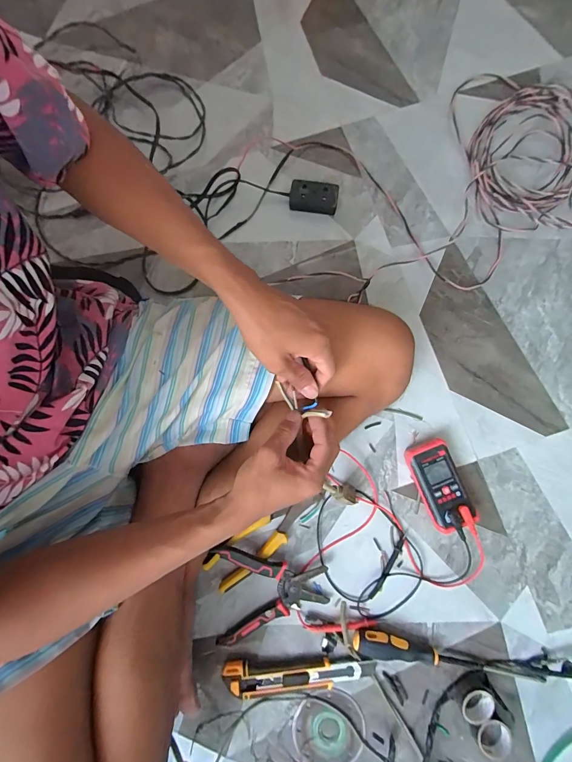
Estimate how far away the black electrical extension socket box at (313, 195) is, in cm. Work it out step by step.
Opposite edges: (288, 194), (337, 201)
Physical size across the line of sight ≈ 8.2 cm
Size in the image = √((337 - 288)² + (201 - 194)²) = 49 px
Focal length ≈ 340 px
Distance from the camera = focal length · physical size / size in the image = 340 · 8.2 / 49 = 56.9 cm
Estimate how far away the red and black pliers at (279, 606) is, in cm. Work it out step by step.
Opposite edges: (216, 644), (326, 567)
Physical size across the line of sight ≈ 18.0 cm
Size in the image = √((326 - 216)² + (644 - 567)²) = 134 px
Distance from the camera = focal length · physical size / size in the image = 340 · 18.0 / 134 = 45.7 cm
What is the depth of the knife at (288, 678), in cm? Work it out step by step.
Opposite edges: (221, 677), (373, 674)
Physical size across the line of sight ≈ 19.7 cm
Size in the image = √((373 - 221)² + (677 - 674)²) = 152 px
Distance from the camera = focal length · physical size / size in the image = 340 · 19.7 / 152 = 44.1 cm
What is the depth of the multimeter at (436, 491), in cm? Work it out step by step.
Opposite edges: (421, 442), (459, 528)
Physical size across the line of sight ≈ 13.2 cm
Size in the image = √((459 - 421)² + (528 - 442)²) = 94 px
Distance from the camera = focal length · physical size / size in the image = 340 · 13.2 / 94 = 47.7 cm
